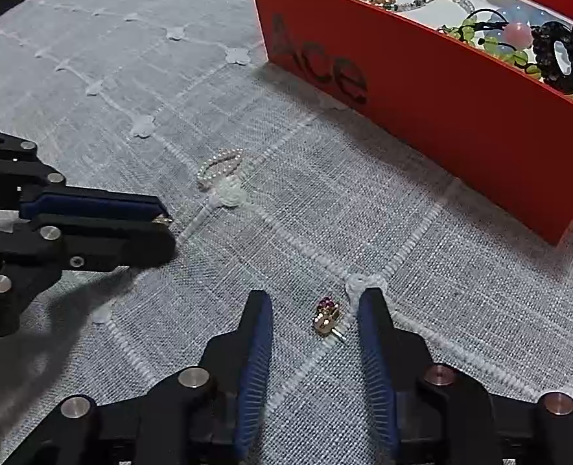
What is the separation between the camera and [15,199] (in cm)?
13.6

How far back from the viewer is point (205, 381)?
80 millimetres

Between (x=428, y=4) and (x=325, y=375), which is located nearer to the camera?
(x=325, y=375)

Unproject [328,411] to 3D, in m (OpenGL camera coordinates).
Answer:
(0.011, -0.051, -0.106)

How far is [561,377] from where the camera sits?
0.095m

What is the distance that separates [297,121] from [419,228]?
0.076 m

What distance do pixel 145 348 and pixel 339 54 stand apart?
5.41 inches

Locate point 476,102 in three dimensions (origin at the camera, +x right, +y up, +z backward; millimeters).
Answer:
(61, 41, -113)

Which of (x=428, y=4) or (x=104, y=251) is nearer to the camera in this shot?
(x=104, y=251)

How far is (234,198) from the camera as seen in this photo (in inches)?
6.11

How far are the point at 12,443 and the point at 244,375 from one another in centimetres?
10.5

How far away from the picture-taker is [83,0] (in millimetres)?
358

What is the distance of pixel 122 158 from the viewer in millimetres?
181

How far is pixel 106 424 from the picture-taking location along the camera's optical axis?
0.238ft

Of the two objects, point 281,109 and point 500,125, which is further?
point 281,109

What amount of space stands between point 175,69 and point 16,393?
0.191 m

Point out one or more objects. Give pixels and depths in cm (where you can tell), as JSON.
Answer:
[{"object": "red box", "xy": [444, 107], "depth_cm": 12.7}, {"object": "gold ring", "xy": [326, 317]}]

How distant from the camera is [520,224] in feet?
0.420
